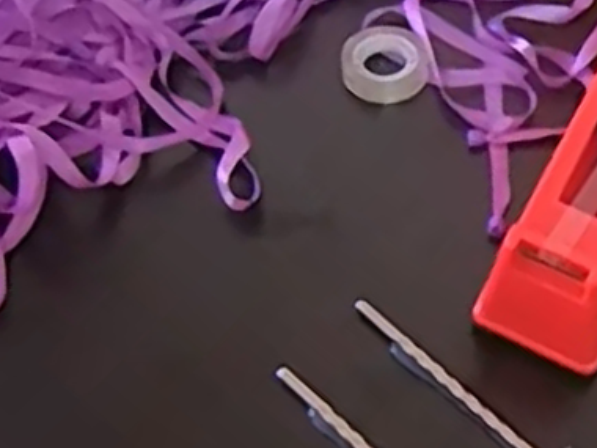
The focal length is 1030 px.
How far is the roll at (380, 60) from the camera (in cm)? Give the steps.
Edge pixels: (340, 66), (432, 66)
True size ≈ 5.2 cm
Size in pixels = 432 - 340 = 92 px
Depth = focal length × true size / size in pixels = 1030 × 5.2 / 92 = 58.2 cm
